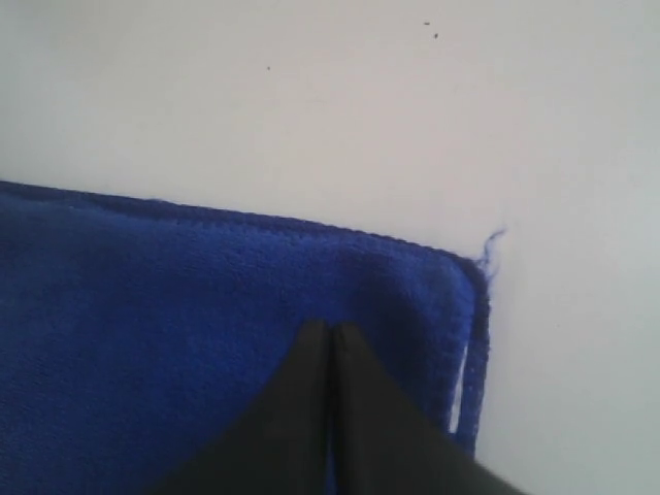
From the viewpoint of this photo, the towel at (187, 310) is 15.9 cm away.
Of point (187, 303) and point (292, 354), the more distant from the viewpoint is point (187, 303).
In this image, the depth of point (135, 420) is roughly 14.8 cm.
